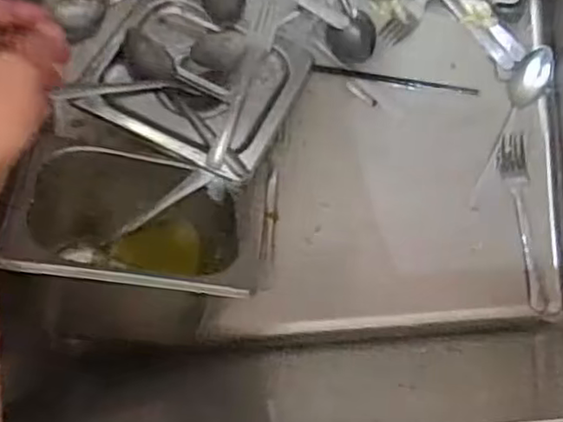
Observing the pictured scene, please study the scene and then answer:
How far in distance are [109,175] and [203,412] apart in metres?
0.224

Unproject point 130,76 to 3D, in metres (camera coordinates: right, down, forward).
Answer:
(-0.138, -0.125, 0.645)

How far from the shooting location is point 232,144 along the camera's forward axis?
2.050ft

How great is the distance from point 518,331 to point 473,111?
227mm

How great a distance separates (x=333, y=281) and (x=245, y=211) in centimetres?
11.1

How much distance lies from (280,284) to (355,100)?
0.196 m

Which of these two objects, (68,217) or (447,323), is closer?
(68,217)

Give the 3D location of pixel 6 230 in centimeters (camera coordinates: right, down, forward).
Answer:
(-19.0, 1.3, 50.2)

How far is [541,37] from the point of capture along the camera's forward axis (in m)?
0.650

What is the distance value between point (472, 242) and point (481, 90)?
0.506ft

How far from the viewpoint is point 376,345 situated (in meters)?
0.655

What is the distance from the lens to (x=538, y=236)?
65.2 centimetres

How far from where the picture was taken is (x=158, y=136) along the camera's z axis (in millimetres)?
620

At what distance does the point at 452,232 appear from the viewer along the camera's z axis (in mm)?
665

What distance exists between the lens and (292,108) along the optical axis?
2.208 feet

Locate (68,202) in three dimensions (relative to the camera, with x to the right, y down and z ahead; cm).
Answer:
(-17.7, -0.8, 59.4)

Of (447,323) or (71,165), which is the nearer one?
(71,165)

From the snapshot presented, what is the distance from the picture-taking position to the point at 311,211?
0.666 metres

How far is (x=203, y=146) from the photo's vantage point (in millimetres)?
622

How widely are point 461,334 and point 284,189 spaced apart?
23.0cm

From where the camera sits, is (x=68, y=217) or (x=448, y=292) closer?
(x=68, y=217)
